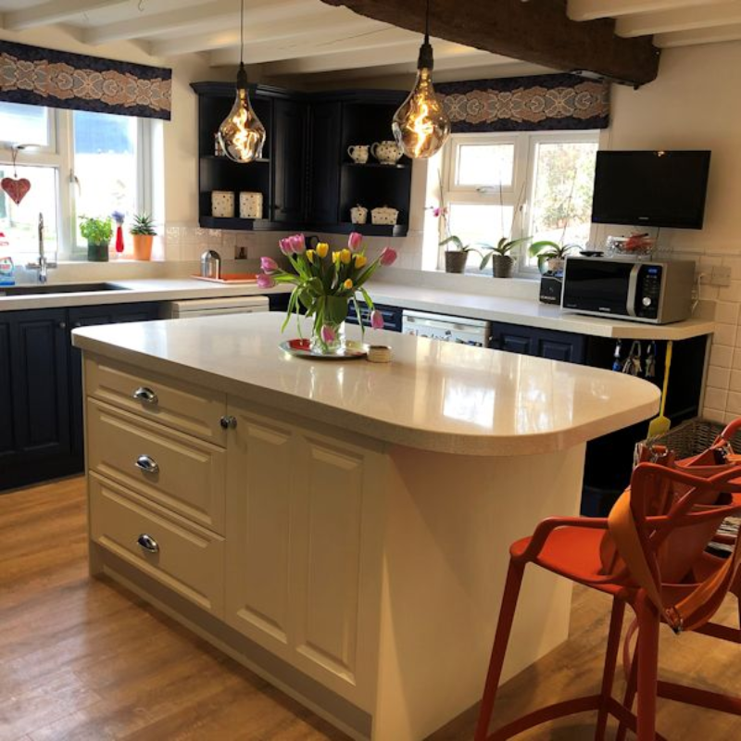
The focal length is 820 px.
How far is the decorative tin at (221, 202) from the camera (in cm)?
511.7
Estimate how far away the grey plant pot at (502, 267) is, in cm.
482.4
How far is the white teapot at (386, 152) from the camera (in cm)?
503.9
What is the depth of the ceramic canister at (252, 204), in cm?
507.8
